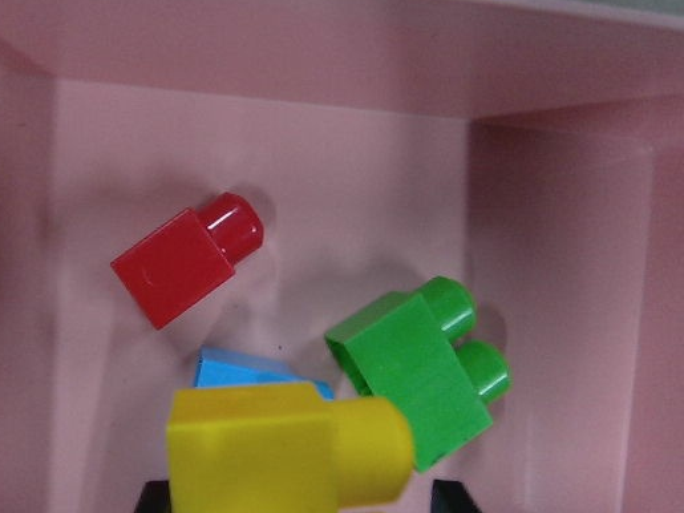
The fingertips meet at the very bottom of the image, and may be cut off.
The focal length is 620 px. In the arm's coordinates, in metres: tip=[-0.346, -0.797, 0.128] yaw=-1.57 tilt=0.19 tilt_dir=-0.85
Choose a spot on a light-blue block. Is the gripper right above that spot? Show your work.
Light-blue block: at (222, 367)
Going straight down, the gripper lands at: (310, 503)
Gap right in the picture: about -0.017 m
Gap up in the picture: about 0.025 m
Picture right, in the arm's axes = (cos(yaw), sin(yaw)) = (cos(-1.57), sin(-1.57)) = (0.001, -1.000)
Picture up, in the arm's axes = (-sin(yaw), cos(yaw)) = (1.000, 0.001)
Move = gap right * picture right + gap up * picture up = -0.017 * (0.001, -1.000) + 0.025 * (1.000, 0.001) = (0.025, 0.017) m
Goal = tip + move = (-0.346, -0.797) + (0.025, 0.017) = (-0.321, -0.780) m
Length of the move = sqrt(0.025^2 + 0.017^2) = 0.030 m
Lined up (within 0.02 m)? 0.030 >= 0.02, so no
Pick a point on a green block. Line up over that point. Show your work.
Green block: at (393, 347)
Going straight down, the gripper lands at: (310, 503)
Gap right in the picture: about 0.053 m
Gap up in the picture: about 0.031 m
Picture right, in the arm's axes = (cos(yaw), sin(yaw)) = (cos(-1.57), sin(-1.57)) = (0.001, -1.000)
Picture up, in the arm's axes = (-sin(yaw), cos(yaw)) = (1.000, 0.001)
Move = gap right * picture right + gap up * picture up = 0.053 * (0.001, -1.000) + 0.031 * (1.000, 0.001) = (0.031, -0.053) m
Goal = tip + move = (-0.346, -0.797) + (0.031, -0.053) = (-0.315, -0.850) m
Length of the move = sqrt(0.031^2 + (-0.053)^2) = 0.061 m
Lined up before the move (within 0.02 m)? 0.061 >= 0.02, so no
